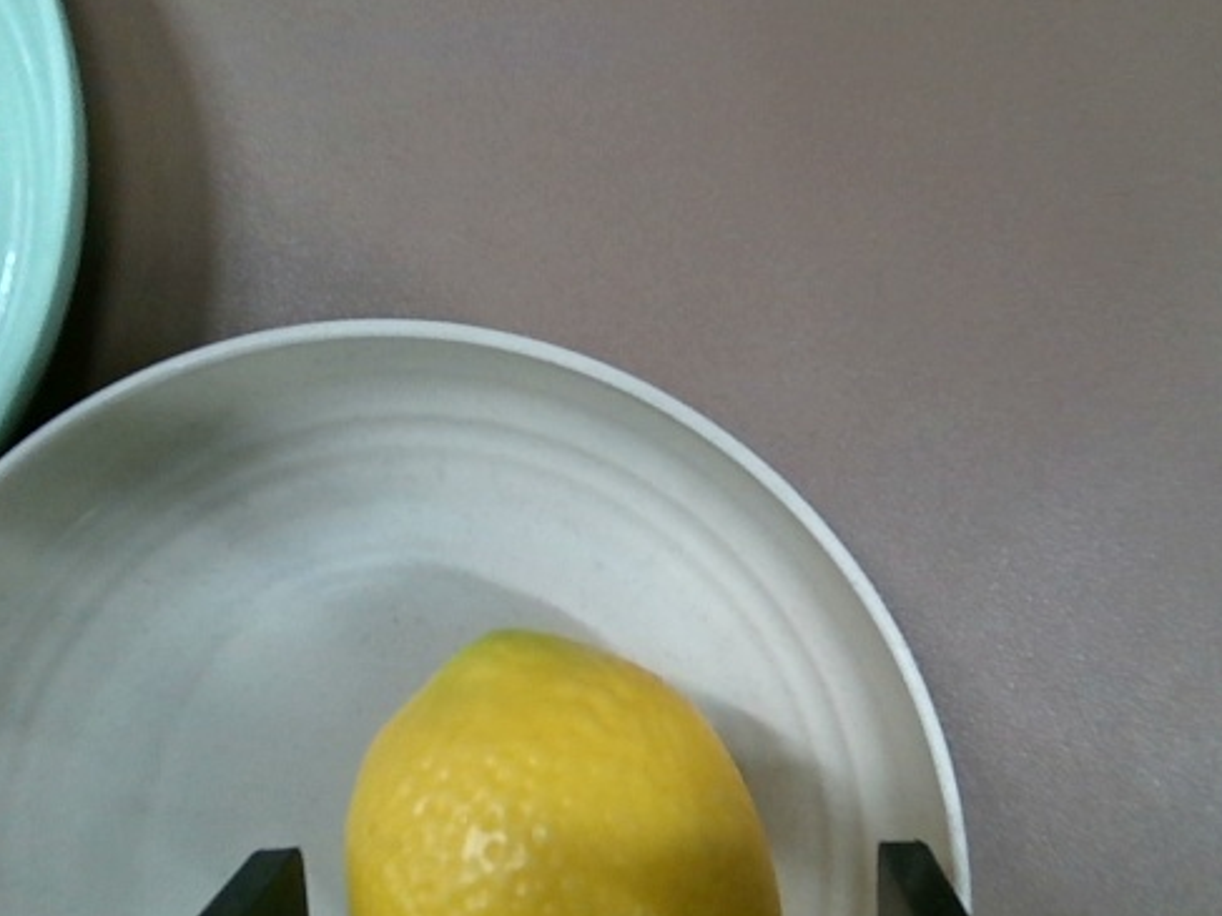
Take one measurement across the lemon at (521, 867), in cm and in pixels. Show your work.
Actual size ~ 6.0 cm
Edge pixels: (345, 867), (774, 867)
Size in pixels = 774 - 345 = 429 px
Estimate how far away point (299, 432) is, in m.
0.176
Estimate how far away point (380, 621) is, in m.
0.183
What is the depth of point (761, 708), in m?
0.177
